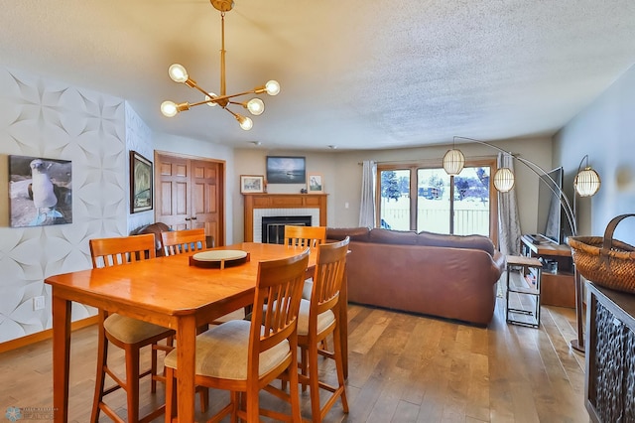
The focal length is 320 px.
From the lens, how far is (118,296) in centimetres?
126

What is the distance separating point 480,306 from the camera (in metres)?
3.00

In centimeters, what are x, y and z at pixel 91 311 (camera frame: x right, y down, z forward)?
(-228, 101, 318)

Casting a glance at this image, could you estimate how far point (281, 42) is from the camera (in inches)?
83.9

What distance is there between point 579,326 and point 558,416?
1.13m

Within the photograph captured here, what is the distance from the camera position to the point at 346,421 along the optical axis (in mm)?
1738

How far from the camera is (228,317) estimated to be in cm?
318

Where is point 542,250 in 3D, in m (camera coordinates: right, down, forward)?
(2.54, 0.44, 3.56)

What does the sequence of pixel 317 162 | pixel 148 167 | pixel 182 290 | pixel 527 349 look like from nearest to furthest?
pixel 182 290 < pixel 527 349 < pixel 148 167 < pixel 317 162

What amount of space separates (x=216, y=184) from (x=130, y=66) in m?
3.76

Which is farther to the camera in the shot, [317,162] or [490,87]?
[317,162]

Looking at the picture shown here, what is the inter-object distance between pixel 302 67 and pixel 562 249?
3398 mm

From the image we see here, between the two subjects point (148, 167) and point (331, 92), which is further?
point (148, 167)

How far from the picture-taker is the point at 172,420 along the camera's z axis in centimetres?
127

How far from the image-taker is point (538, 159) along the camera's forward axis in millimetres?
5367

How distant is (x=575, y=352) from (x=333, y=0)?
3096 millimetres

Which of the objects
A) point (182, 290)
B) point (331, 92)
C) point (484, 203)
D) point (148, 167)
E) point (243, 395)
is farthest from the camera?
point (484, 203)

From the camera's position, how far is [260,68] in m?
2.54

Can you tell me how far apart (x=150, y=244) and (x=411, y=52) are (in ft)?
7.42

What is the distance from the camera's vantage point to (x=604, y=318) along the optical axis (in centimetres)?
142

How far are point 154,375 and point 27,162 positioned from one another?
2.16 m

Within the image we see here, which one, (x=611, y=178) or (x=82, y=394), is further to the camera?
(x=611, y=178)

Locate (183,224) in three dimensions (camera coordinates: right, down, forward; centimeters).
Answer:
(-228, 23, 535)
